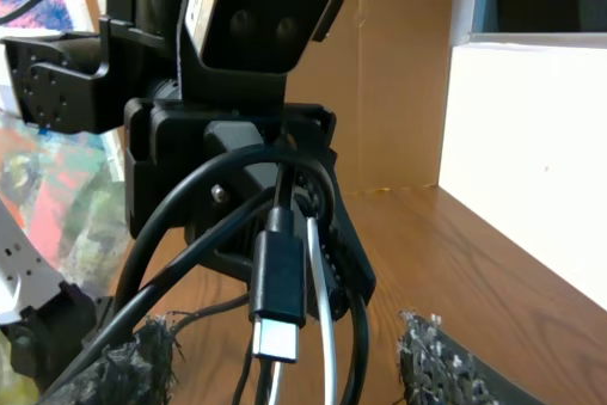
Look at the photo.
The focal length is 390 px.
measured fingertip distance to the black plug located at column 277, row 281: 2.0 cm
